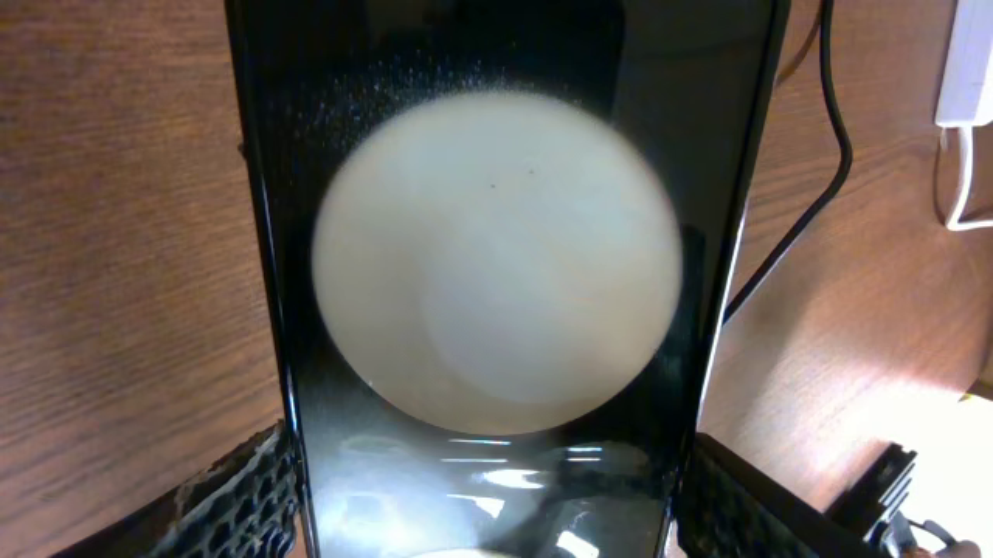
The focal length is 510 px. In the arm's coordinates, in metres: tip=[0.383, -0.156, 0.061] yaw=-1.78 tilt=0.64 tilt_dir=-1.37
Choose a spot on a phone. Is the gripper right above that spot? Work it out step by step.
Phone: pixel (489, 185)
Spot straight below the gripper: (491, 458)
Gap right in the picture: about -0.003 m
Gap up in the picture: about 0.052 m
Picture right, in the arm's axes = (cos(yaw), sin(yaw)) = (cos(-1.78), sin(-1.78)) = (-0.208, -0.978)
Picture up, in the arm's axes = (-sin(yaw), cos(yaw)) = (0.978, -0.208)
Move = gap right * picture right + gap up * picture up = -0.003 * (-0.208, -0.978) + 0.052 * (0.978, -0.208) = (0.051, -0.008) m
New position = tip + move = (0.383, -0.156) + (0.051, -0.008) = (0.434, -0.164) m
Distance to move = sqrt(0.051^2 + (-0.008)^2) = 0.052 m
Lined up (within 0.02 m)? 0.052 >= 0.02, so no
